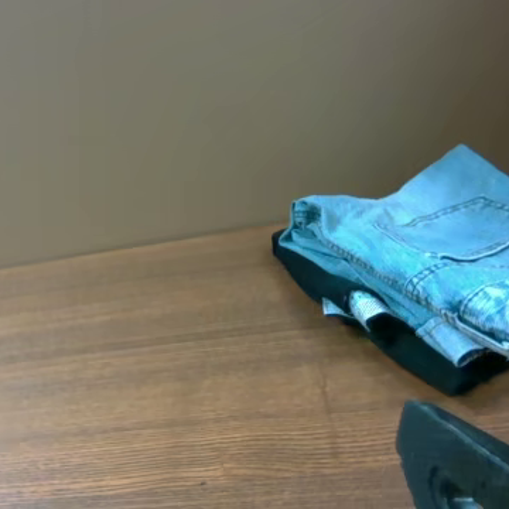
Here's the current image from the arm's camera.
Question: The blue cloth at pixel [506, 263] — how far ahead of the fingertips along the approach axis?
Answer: about 21.9 cm

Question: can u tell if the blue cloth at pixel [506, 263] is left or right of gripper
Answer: right

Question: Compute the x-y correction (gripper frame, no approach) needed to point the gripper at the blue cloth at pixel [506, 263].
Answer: 21.8 cm to the right, 6.9 cm down

